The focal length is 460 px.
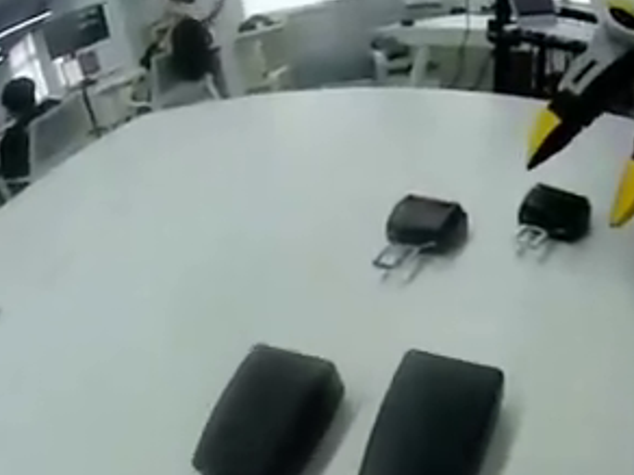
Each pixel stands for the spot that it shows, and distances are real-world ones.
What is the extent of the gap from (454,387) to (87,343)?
269 mm

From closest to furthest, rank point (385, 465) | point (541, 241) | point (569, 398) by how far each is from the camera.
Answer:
point (385, 465)
point (569, 398)
point (541, 241)

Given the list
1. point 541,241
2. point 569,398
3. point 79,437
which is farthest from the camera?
point 541,241

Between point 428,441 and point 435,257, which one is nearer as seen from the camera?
point 428,441

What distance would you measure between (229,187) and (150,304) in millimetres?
191

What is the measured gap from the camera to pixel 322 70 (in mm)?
3215

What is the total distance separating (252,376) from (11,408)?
0.694 ft

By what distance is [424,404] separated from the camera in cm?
18.3

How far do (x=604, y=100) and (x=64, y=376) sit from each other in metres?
0.433

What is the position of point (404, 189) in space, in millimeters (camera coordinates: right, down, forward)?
(78, -46, 419)

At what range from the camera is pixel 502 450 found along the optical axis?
183 mm

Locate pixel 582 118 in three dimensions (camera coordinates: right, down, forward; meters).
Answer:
(0.182, -0.100, 0.288)

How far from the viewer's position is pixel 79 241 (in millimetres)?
486

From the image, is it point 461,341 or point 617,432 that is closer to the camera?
point 617,432

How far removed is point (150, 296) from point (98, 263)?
11.5 centimetres

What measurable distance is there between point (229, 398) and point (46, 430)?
0.150 meters

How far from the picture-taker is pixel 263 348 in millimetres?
225

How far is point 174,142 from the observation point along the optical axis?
0.732 metres

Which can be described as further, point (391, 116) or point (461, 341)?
point (391, 116)

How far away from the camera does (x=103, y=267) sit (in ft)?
1.357

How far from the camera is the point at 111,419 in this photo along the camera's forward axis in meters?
0.244

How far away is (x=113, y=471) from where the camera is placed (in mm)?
212

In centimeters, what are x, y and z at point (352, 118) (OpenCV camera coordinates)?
(4.6, -17.2, 64.3)
